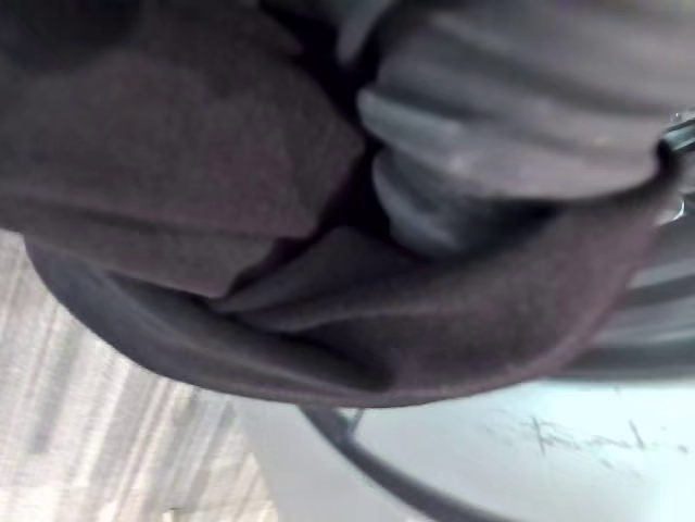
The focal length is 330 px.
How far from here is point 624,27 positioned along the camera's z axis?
3.9 cm

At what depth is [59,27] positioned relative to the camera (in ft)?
0.144

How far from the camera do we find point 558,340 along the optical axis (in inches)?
2.37

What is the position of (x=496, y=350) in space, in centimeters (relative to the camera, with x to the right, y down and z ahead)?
(2.6, 1.5, 6.1)

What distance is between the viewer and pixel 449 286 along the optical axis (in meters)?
0.056

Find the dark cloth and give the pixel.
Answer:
(217,218)

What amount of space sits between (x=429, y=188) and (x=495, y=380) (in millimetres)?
38

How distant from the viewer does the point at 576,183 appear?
0.053 m

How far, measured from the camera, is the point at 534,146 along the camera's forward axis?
5.0 centimetres

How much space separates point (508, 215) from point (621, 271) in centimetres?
2.4

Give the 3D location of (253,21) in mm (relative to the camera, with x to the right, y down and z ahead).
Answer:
(-15, -37, 49)

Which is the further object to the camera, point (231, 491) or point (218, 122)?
point (231, 491)

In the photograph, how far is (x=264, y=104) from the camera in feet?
0.171

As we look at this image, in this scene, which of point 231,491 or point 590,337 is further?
point 231,491

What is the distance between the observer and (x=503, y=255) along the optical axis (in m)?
0.054

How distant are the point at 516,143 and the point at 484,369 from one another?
39 millimetres
